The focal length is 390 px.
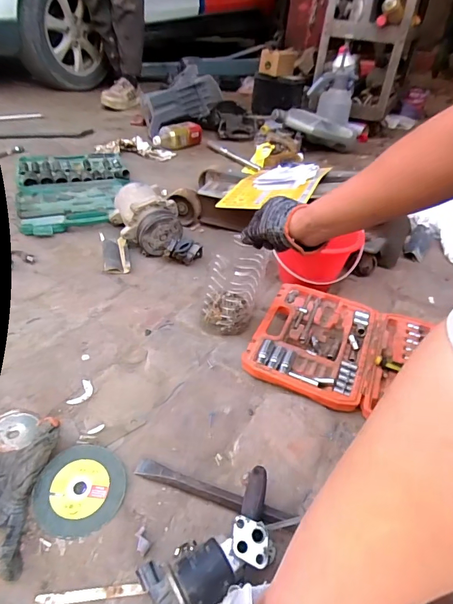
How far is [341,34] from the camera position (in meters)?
1.565

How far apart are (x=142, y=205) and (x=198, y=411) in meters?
0.478

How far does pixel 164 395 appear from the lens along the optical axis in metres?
0.597

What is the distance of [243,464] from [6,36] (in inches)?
78.11

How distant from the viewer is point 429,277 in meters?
0.917

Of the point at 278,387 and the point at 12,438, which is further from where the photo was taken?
the point at 278,387

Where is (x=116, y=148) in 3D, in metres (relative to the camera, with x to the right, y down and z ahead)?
(-0.366, -0.513, 1.303)

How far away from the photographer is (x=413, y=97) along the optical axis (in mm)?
2102

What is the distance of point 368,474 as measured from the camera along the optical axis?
0.216 metres

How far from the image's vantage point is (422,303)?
834 millimetres

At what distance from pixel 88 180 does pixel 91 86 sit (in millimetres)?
1189

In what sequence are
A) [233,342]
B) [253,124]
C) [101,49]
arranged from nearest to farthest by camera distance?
[233,342] → [253,124] → [101,49]

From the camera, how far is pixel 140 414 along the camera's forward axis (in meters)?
0.566

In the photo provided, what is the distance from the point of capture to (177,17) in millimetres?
2375

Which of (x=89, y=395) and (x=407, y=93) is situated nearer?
(x=89, y=395)

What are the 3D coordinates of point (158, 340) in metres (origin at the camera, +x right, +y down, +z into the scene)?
(-0.119, 0.067, 0.685)

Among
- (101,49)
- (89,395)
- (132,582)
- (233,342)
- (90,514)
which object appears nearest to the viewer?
(132,582)

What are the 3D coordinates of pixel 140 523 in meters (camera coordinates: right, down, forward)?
(-0.099, 0.257, 0.454)

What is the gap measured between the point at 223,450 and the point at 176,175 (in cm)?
96.6

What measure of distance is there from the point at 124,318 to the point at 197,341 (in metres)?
0.146

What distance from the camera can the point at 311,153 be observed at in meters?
1.490

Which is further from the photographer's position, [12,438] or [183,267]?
[183,267]

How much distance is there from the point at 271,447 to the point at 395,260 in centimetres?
60.0
